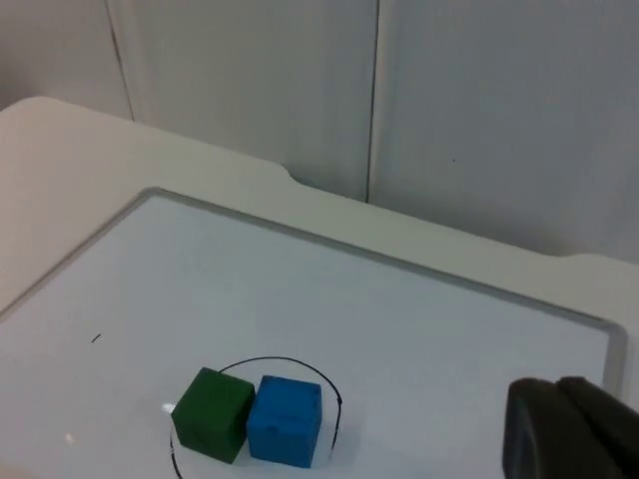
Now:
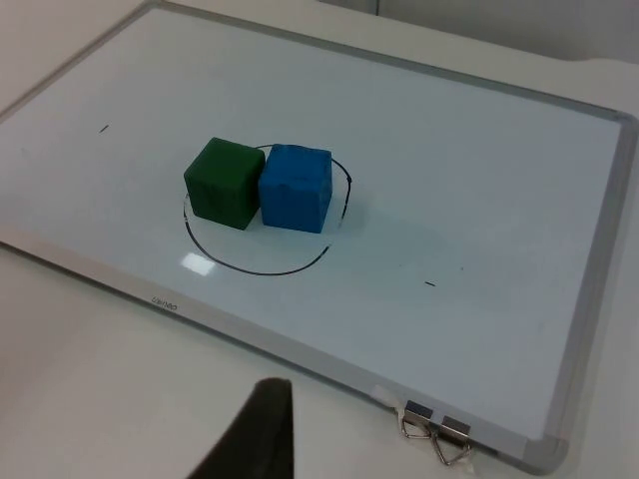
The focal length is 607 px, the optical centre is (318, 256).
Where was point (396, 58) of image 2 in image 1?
[386, 255]
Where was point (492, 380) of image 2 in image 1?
out of view
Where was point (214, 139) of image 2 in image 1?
[203, 369]
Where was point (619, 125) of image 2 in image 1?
[607, 335]
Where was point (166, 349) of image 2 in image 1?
out of view
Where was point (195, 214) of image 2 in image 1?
[181, 444]
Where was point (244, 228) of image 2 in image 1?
[231, 461]
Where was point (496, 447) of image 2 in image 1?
out of view
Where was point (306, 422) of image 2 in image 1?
out of view
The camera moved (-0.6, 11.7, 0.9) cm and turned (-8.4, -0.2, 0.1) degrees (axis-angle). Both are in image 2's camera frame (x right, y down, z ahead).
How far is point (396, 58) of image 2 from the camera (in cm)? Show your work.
In image 1: (386, 255)
Lens distortion: small
Corrected for the turn = (386, 255) rotated by (8.4, 0.2, -0.1) degrees = (389, 165)
Disparity in y = 165 - 58 = 107 px
Pixels from centre = 165 - 256 = -91 px
Depth = (focal length × move down - pixels from centre × move ahead) / disparity = (607 × 11.7 - (-91) × 0.9) / 107 = (7101.9 - (-81.9)) / 107 = 7183.8 / 107 = 67.1 cm
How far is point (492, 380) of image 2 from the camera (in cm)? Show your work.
In image 1: out of view, so can't triangulate
Estimated depth ≈ 41.6 cm
